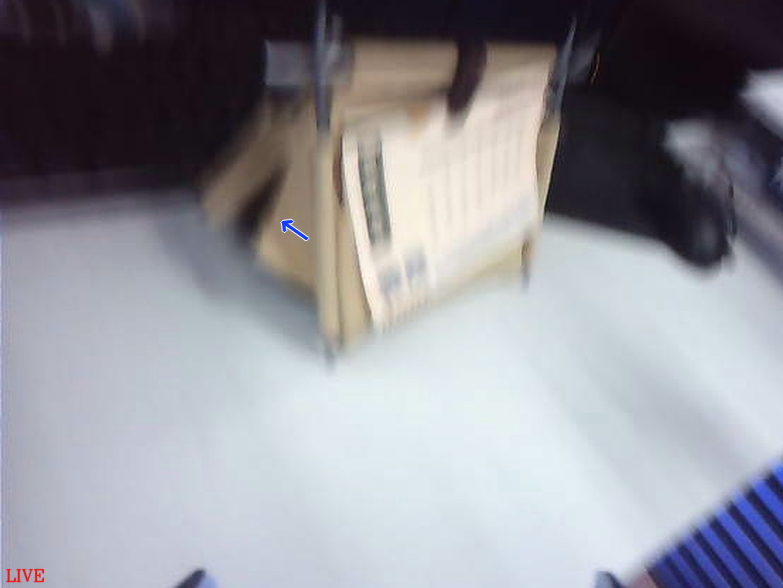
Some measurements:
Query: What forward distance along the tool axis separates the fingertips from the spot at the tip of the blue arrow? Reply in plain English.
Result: The gripper's remaining advance to be level with the spot at the tip of the blue arrow is 240mm.
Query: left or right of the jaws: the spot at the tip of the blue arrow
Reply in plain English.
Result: For alignment with the spot at the tip of the blue arrow, the direction of travel is left.
